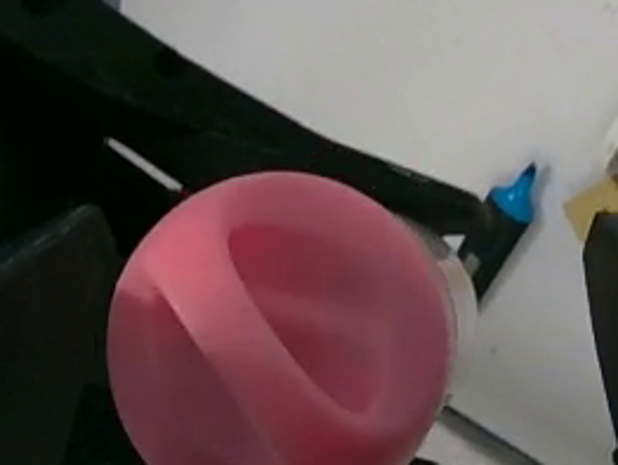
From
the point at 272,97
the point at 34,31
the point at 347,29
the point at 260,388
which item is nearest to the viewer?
the point at 260,388

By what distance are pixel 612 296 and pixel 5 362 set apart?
83 mm

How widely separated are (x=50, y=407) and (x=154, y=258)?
3.1 centimetres

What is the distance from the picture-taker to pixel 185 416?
11.7 centimetres

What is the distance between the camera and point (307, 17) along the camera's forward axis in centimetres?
57.6

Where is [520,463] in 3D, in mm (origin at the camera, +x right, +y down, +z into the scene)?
(114, 123, 509)

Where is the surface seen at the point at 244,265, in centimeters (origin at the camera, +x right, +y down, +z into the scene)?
(-0.8, 0.4, 12.0)

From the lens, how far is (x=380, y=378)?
11.7 centimetres

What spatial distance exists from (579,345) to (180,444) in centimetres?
38.0

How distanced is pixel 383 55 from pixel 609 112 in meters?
0.151

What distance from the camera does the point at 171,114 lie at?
0.202m

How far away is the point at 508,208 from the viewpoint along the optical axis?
46.8 centimetres

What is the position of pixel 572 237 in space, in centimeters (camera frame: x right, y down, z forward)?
(13.1, 0.2, 45.7)

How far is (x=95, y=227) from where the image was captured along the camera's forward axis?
15.1 cm

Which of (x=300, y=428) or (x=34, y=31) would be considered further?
(x=34, y=31)

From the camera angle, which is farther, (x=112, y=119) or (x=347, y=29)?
(x=347, y=29)

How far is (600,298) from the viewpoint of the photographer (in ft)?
0.473

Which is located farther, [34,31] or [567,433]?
[567,433]

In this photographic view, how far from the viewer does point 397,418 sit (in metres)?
0.116

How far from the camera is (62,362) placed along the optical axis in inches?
5.47

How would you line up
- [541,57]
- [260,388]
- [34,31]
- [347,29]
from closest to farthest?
[260,388] < [34,31] < [541,57] < [347,29]

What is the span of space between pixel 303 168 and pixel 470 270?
302 millimetres

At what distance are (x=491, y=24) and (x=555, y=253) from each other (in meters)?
0.123
